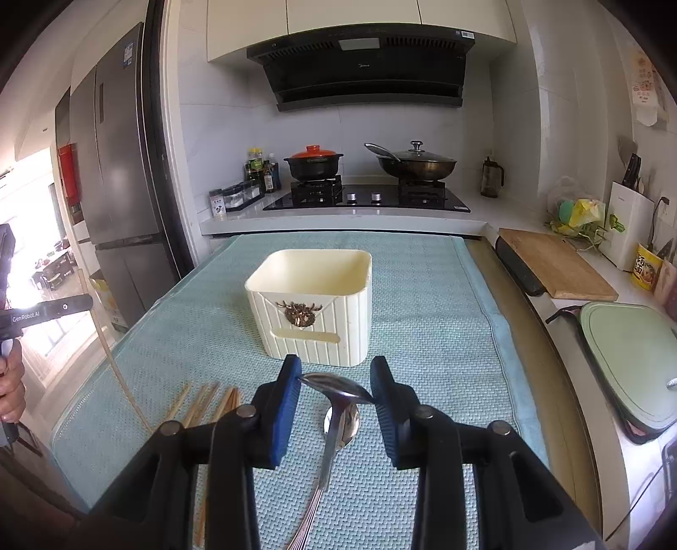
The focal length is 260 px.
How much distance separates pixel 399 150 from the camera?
3.656ft

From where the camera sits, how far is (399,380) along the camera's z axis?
0.332 m

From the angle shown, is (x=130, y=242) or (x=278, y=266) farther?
(x=130, y=242)

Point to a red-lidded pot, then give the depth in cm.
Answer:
(314, 163), 93.1 cm

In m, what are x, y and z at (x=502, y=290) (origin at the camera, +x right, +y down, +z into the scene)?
(0.369, -0.005, 0.485)

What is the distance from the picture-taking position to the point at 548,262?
41.3 cm

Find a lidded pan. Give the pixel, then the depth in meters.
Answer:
(417, 165), 0.802 meters

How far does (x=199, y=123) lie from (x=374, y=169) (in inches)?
33.76

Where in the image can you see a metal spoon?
(337,386)

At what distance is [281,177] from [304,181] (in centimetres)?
35.9

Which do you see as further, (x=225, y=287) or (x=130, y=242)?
(x=130, y=242)

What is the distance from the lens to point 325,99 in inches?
37.99

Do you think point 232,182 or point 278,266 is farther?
point 232,182

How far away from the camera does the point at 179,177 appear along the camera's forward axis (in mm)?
743

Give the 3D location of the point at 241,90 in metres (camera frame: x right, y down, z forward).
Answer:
(-0.476, -1.041, 0.971)

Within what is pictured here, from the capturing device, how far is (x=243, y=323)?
46.6 cm

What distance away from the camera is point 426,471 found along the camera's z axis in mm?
49

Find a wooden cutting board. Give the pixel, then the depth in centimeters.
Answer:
(554,264), 40.3 centimeters

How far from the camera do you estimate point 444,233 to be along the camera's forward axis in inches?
28.93

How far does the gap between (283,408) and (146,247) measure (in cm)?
124.4

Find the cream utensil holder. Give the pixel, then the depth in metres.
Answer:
(313, 304), 0.306 metres

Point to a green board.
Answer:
(631,355)

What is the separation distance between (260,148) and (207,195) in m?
0.506
